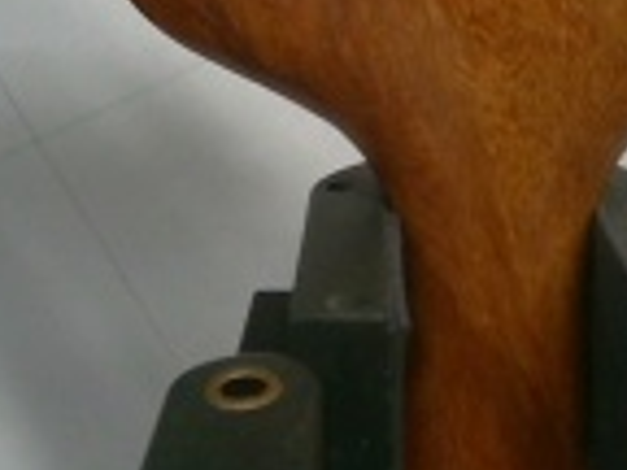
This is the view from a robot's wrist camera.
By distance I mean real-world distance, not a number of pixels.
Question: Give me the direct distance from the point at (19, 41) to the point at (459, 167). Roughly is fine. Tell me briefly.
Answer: About 25 centimeters apart.

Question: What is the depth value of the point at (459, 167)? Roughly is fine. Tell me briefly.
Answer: Depth: 8 centimeters.

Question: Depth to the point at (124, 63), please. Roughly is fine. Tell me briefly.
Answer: About 29 centimeters.

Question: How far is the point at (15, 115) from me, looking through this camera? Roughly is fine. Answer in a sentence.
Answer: That's 28 centimeters.

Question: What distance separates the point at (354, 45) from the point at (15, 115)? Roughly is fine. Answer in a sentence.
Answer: I get 22 centimeters.

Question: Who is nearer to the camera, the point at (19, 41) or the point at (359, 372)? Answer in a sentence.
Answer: It looks like the point at (359, 372) is nearer.

